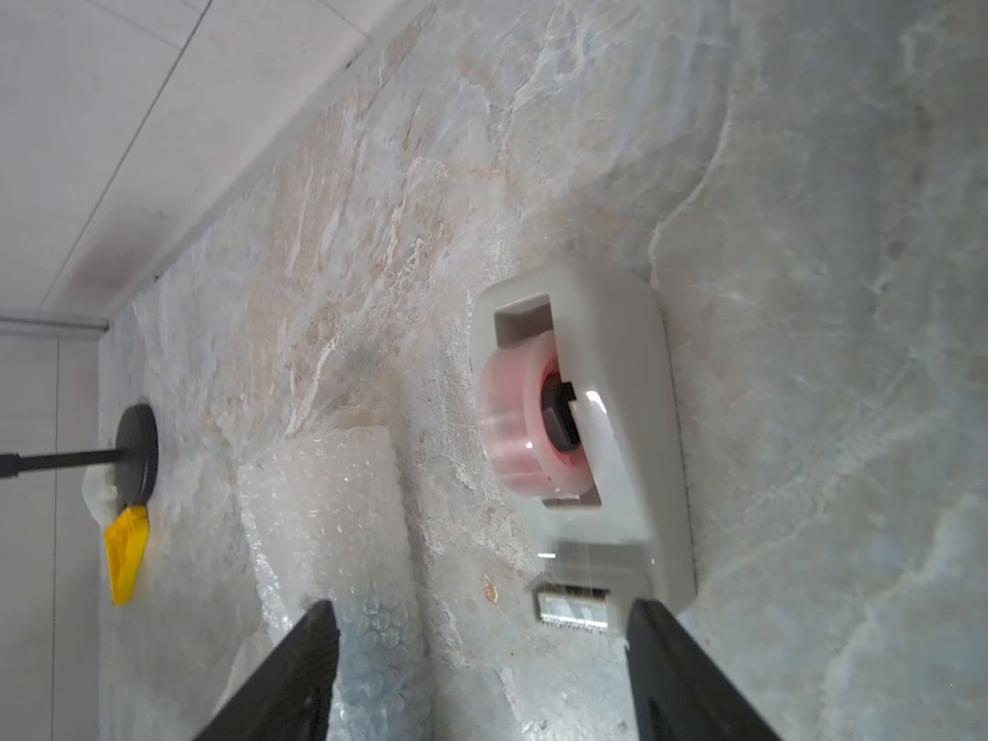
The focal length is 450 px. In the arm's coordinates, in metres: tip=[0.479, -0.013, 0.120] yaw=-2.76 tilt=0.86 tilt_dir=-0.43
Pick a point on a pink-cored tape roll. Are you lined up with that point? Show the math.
Pink-cored tape roll: pixel (536, 470)
Going straight down, the gripper lands at: (621, 542)
Offset right in the picture ≈ -0.015 m
Offset up in the picture ≈ 0.023 m
Picture right, in the arm's axes = (cos(yaw), sin(yaw)) = (cos(-2.76), sin(-2.76)) = (-0.928, -0.372)
Picture up, in the arm's axes = (-sin(yaw), cos(yaw)) = (0.372, -0.928)
Move = offset right × picture right + offset up × picture up = -0.015 × (-0.928, -0.372) + 0.023 × (0.372, -0.928) = (0.022, -0.016) m
Target = tip + move = (0.479, -0.013) + (0.022, -0.016) = (0.501, -0.029) m
Distance to move = √(0.022² + (-0.016)²) = 0.027 m
Lined up (within 0.02 m)? 0.027 ≥ 0.02, so no
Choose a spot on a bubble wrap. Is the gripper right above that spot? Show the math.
Bubble wrap: pixel (321, 503)
Going straight down, the gripper lands at: (621, 542)
Offset right in the picture ≈ -0.147 m
Offset up in the picture ≈ -0.004 m
Picture right, in the arm's axes = (cos(yaw), sin(yaw)) = (cos(-2.76), sin(-2.76)) = (-0.928, -0.372)
Picture up, in the arm's axes = (-sin(yaw), cos(yaw)) = (0.372, -0.928)
Move = offset right × picture right + offset up × picture up = -0.147 × (-0.928, -0.372) + (-0.004) × (0.372, -0.928) = (0.135, 0.058) m
Target = tip + move = (0.479, -0.013) + (0.135, 0.058) = (0.614, 0.045) m
Distance to move = √(0.135² + 0.058²) = 0.147 m
Lined up (within 0.02 m)? 0.147 ≥ 0.02, so no
